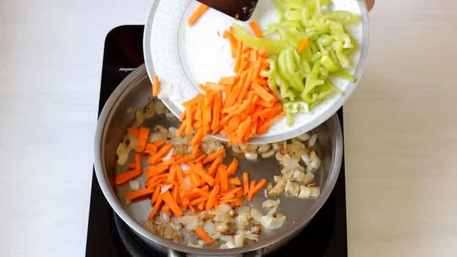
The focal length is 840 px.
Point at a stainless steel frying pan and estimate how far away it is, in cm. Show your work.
Location: (259, 168)
Edge pixels: (96, 147), (323, 203)
Size in the image = sqrt((323 - 96)^2 + (203 - 147)^2) = 234 px
Physical size ≈ 25.5 cm
Distance from the camera = focal length * physical size / size in the image = 840 * 25.5 / 234 = 91.5 cm
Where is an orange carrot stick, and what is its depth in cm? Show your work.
Location: (216, 112)
Edge pixels: (214, 133), (219, 92)
Size in the image = sqrt((219 - 214)^2 + (133 - 92)^2) = 41 px
Physical size ≈ 4.1 cm
Distance from the camera = focal length * physical size / size in the image = 840 * 4.1 / 41 = 84.0 cm
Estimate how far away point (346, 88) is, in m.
0.820
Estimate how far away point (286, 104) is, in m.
0.829
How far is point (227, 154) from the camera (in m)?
0.957
